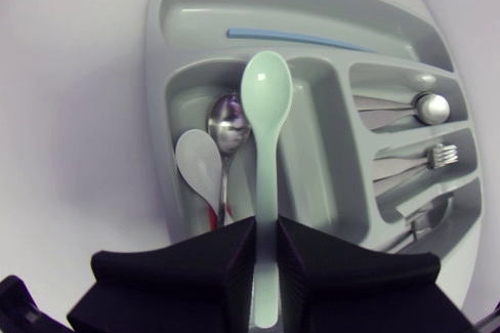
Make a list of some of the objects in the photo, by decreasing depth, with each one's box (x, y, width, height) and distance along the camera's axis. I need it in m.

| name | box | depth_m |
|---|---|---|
| large metal spoon | [353, 92, 97, 38] | 0.236 |
| metal fork | [373, 143, 85, 54] | 0.205 |
| blue straw | [226, 28, 149, 25] | 0.162 |
| large metal spoon | [207, 93, 44, 134] | 0.143 |
| white plastic spoon | [175, 129, 46, 85] | 0.139 |

